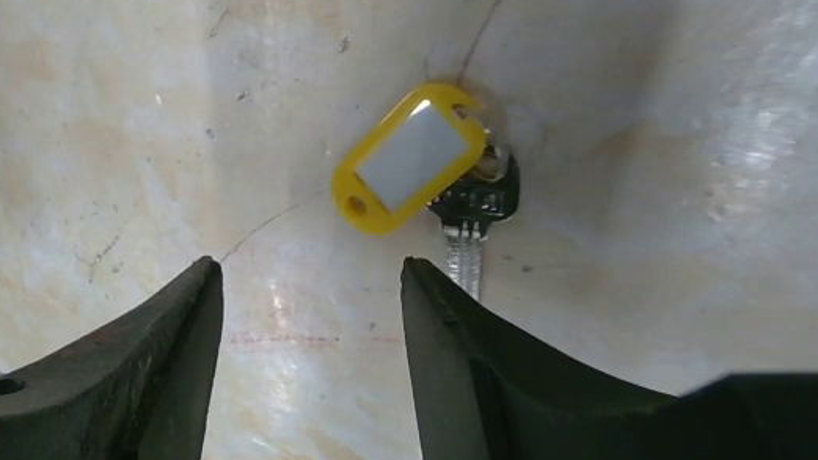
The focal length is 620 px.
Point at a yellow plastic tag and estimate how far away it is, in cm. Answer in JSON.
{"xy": [430, 140], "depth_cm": 13.8}
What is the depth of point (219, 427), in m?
0.24
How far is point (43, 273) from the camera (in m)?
0.24
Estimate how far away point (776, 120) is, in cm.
11.3
